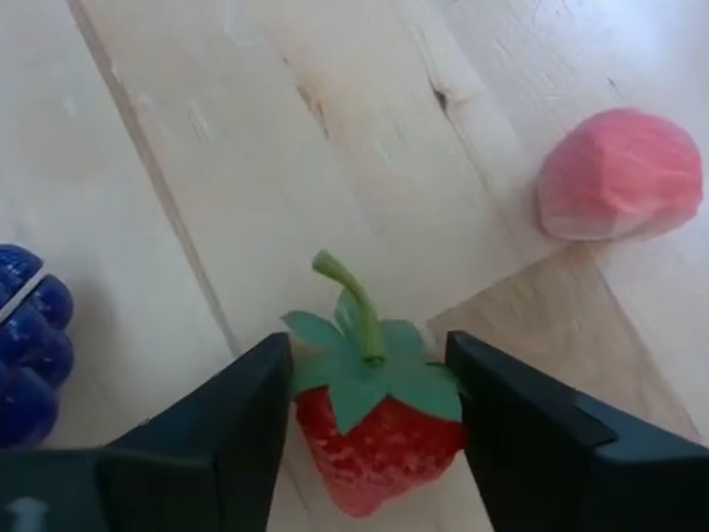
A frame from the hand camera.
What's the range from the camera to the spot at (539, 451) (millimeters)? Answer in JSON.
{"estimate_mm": 68}

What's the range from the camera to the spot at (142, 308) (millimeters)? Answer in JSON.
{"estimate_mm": 108}

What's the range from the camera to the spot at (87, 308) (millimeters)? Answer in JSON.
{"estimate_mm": 106}

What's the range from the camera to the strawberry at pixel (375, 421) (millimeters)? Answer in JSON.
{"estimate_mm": 85}

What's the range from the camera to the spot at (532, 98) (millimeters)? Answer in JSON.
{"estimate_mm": 133}

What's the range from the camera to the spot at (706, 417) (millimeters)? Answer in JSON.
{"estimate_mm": 120}

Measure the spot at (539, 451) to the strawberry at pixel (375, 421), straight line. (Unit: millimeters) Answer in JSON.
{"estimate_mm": 28}

